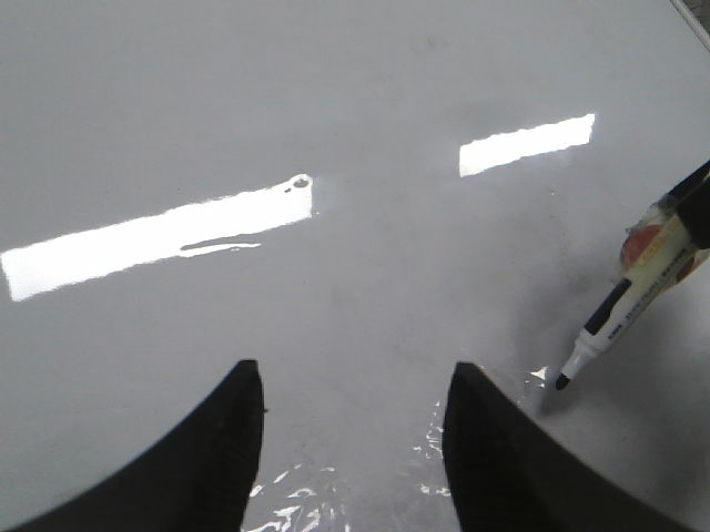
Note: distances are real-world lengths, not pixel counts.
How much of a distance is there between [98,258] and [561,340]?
0.755 feet

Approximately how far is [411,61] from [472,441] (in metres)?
0.284

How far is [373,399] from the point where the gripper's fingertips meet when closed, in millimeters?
123

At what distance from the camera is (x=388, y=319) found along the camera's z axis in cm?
25.4

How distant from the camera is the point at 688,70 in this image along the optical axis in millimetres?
499

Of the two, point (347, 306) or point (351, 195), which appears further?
point (351, 195)

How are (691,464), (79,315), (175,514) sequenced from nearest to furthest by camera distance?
(175,514) → (79,315) → (691,464)

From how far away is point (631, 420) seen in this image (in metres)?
0.292

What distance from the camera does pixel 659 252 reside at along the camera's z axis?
0.771 feet

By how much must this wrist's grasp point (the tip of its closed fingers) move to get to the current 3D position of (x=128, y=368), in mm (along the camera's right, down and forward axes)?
(-82, 12, 83)

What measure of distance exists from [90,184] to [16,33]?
75 mm

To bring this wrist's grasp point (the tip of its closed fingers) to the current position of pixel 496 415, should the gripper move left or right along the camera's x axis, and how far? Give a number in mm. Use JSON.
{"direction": "right", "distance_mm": 23}

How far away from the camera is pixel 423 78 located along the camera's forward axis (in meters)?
0.337

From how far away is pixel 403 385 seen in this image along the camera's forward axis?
24.3 centimetres

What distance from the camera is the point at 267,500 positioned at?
0.201 m

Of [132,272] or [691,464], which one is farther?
[691,464]

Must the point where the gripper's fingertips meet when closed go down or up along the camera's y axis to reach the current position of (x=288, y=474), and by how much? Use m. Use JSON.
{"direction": "down", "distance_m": 0.054}

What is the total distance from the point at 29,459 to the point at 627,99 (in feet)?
1.468

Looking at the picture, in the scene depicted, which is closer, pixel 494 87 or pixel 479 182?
pixel 479 182

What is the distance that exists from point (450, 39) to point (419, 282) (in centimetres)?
18.5

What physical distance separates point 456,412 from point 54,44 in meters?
0.231

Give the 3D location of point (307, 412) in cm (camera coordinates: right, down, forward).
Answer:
(-1.9, 6.8, 22.0)

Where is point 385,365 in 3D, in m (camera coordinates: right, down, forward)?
(0.013, 0.054, 0.243)

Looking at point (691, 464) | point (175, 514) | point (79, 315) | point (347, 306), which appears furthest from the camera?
point (691, 464)

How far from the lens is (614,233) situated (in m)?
0.355

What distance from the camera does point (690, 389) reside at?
0.322 meters

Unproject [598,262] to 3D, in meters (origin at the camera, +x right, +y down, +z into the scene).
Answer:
(0.148, 0.011, 0.336)
